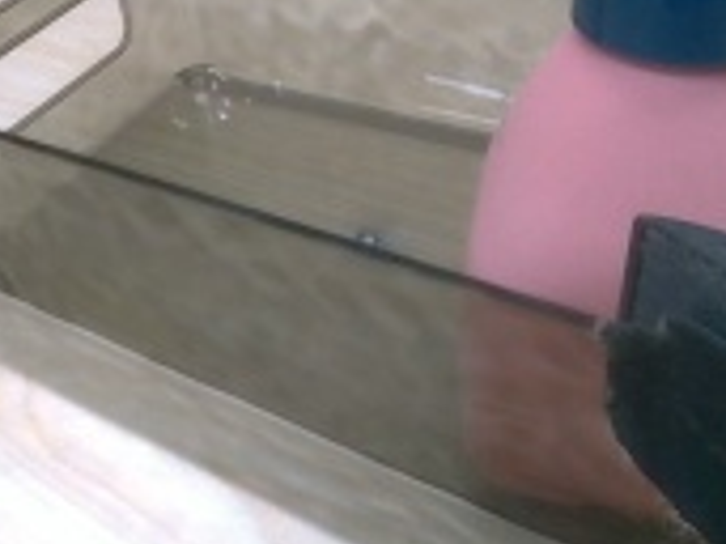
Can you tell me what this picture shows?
A slightly blurry close-up shows a pink bottle with a dark blue top standing in a smoky see-through bin on a pale, wood-like surface, with a dark gripper finger at the right edge.
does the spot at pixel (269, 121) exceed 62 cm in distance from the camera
No.
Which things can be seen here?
A pink bottle with a dark blue top, a tinted see-through bin, a pale surface and part of a dark gripper.
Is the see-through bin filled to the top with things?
No, most of the bin that's in view is empty.
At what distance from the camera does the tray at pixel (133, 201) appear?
Approx. 22 cm.
